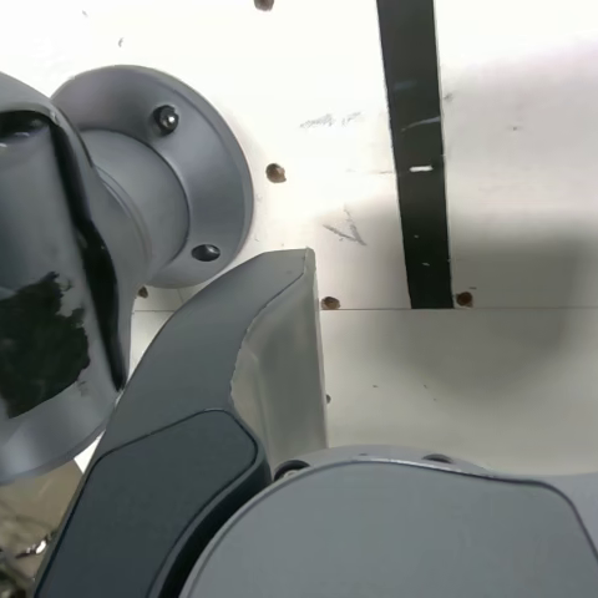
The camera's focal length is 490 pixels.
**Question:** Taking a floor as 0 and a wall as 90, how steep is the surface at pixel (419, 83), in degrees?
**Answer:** 0°

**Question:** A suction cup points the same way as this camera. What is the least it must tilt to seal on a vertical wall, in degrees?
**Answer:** 53°

